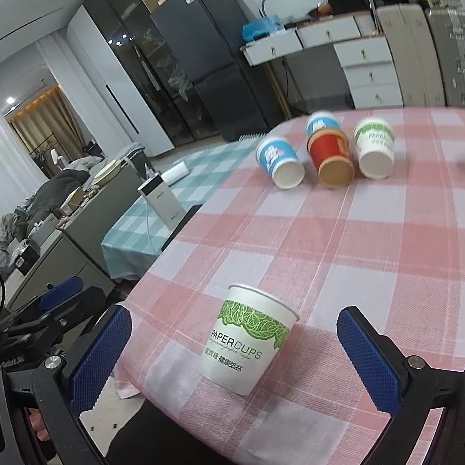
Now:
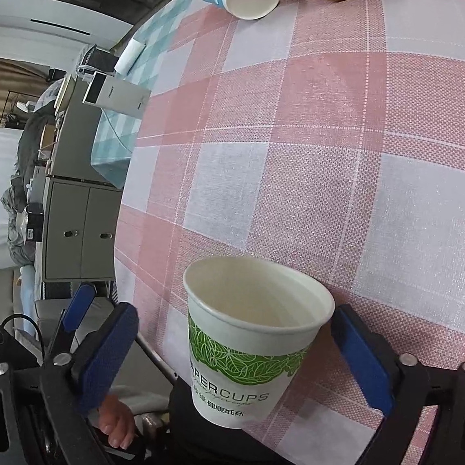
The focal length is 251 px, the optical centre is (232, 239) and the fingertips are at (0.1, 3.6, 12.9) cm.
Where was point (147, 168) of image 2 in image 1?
[182, 255]
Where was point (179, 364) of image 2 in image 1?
[159, 381]
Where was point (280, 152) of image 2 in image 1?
[279, 261]
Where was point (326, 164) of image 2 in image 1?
[302, 268]
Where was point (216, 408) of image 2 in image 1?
[224, 362]
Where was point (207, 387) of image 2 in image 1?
[226, 342]
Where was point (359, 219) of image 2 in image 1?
[314, 293]
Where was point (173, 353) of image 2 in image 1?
[157, 372]
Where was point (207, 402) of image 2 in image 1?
[219, 358]
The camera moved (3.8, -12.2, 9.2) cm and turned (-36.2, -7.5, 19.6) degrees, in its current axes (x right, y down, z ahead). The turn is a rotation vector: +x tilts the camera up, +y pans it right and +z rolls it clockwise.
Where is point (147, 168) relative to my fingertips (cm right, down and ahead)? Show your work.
Same point in image 1: (182, 255)
Lens distortion: too large to triangulate
Depth by eye ~ 27.5 cm
Right of the camera ~ -10.0 cm
Down from the camera ~ -8.4 cm
From the fingertips = (right, down, depth) - fingertips = (-10.0, -8.4, 27.5) - (0.1, 3.6, 12.9) = (-10.1, -12.0, 14.6) cm
Would the fingertips close on that exact spot? no
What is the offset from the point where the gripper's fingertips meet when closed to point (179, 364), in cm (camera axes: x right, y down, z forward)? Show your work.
Same point in image 1: (159, 381)
Lens distortion: too large to triangulate
Depth by eye ~ 23.1 cm
Right of the camera ~ -5.4 cm
Down from the camera ~ 12.8 cm
From the fingertips = (right, down, depth) - fingertips = (-5.4, 12.8, 23.1) - (0.1, 3.6, 12.9) = (-5.5, 9.2, 10.2) cm
Would the fingertips close on that exact spot? no
